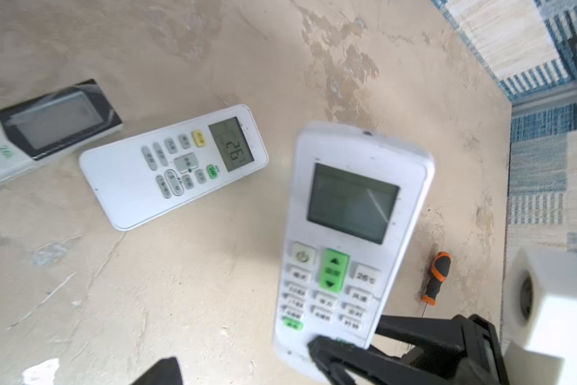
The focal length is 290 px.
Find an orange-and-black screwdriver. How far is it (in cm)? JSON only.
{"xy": [439, 270], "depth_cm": 43.5}
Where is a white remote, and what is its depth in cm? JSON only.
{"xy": [150, 172], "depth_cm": 20.5}
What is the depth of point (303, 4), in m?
0.32
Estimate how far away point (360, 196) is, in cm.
11.4
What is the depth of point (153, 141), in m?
0.21
